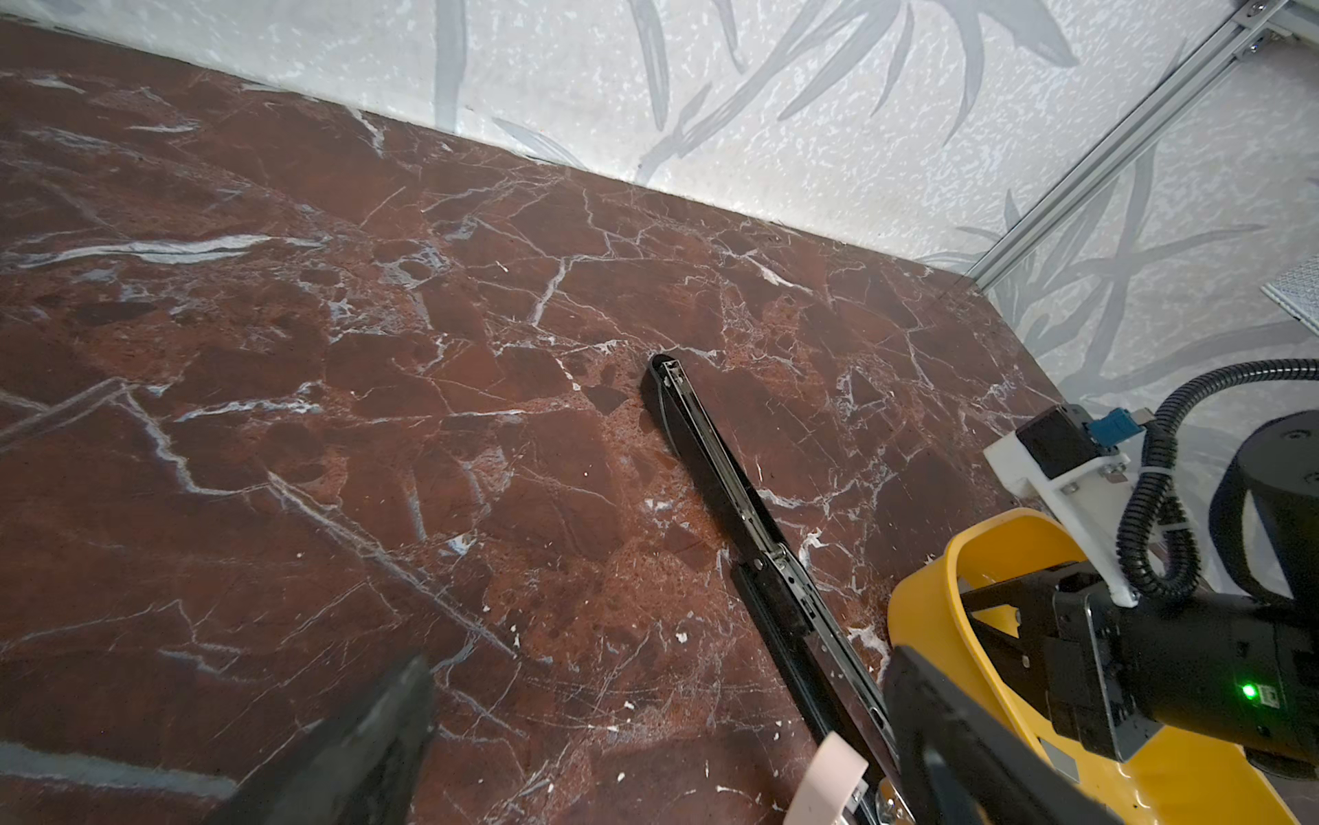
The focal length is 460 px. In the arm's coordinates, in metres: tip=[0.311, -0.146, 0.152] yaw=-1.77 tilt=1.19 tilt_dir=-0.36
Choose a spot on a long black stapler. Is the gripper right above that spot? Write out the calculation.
Long black stapler: at (720, 465)
Spot straight below the gripper: (526, 755)
Offset right in the picture ≈ 0.091 m
Offset up in the picture ≈ 0.139 m
Picture right, in the arm's axes = (cos(yaw), sin(yaw)) = (cos(-1.77), sin(-1.77)) = (-0.198, -0.980)
Picture up, in the arm's axes = (-sin(yaw), cos(yaw)) = (0.980, -0.198)
Move = offset right × picture right + offset up × picture up = 0.091 × (-0.198, -0.980) + 0.139 × (0.980, -0.198) = (0.118, -0.117) m
Target = tip + move = (0.311, -0.146) + (0.118, -0.117) = (0.429, -0.263) m
Distance to move = √(0.118² + (-0.117)²) = 0.166 m
Lined up (within 0.02 m)? 0.166 ≥ 0.02, so no
